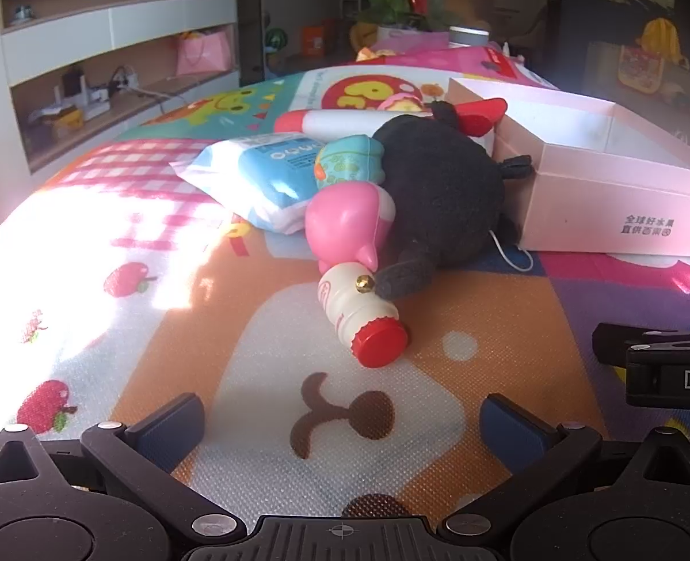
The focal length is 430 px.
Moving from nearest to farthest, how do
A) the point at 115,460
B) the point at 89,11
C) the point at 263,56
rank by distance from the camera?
the point at 115,460
the point at 89,11
the point at 263,56

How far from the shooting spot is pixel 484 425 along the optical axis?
13.3 centimetres

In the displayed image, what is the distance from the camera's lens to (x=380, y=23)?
135.0 centimetres

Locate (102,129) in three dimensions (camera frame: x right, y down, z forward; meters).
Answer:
(-0.998, -0.631, 1.499)

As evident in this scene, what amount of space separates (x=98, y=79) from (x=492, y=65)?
1.989 m

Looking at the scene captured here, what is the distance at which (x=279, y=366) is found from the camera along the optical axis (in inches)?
6.79

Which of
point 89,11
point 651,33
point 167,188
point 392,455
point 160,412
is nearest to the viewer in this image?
point 160,412

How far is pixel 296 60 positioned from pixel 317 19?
79.5 centimetres

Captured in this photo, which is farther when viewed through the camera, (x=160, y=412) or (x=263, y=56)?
(x=263, y=56)

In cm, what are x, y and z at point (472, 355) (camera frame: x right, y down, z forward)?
(5.5, 3.2, 17.8)

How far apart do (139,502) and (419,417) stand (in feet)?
0.360

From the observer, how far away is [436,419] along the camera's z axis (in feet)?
0.497

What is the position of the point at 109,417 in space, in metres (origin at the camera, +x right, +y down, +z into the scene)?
(-0.093, 0.053, 0.145)

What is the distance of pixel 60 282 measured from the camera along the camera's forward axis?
0.709 ft

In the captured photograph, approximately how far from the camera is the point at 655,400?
11.2 centimetres

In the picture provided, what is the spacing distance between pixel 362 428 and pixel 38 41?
167.8cm

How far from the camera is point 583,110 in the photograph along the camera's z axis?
37.0 cm

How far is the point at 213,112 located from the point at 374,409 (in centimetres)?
39.7

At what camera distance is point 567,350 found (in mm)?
178

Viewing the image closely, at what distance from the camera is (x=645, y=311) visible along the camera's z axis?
200 mm

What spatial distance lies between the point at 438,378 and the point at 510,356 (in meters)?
0.036

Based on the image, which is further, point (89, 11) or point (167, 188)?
point (89, 11)

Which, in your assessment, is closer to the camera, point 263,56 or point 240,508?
point 240,508
